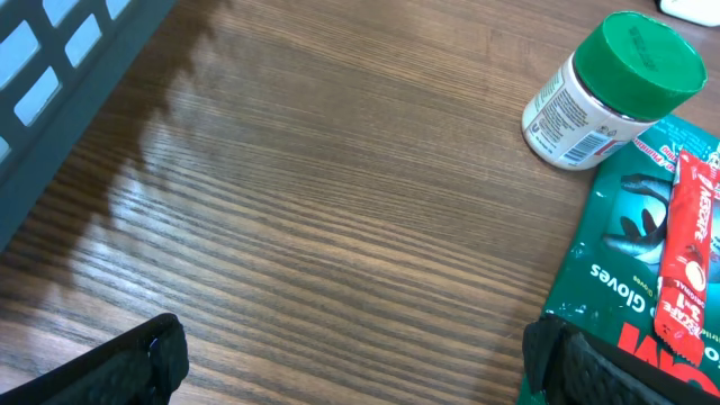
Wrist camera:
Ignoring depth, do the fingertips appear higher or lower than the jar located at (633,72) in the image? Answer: Lower
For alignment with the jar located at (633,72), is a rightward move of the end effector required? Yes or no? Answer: Yes
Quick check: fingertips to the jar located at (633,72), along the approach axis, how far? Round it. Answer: 14 cm
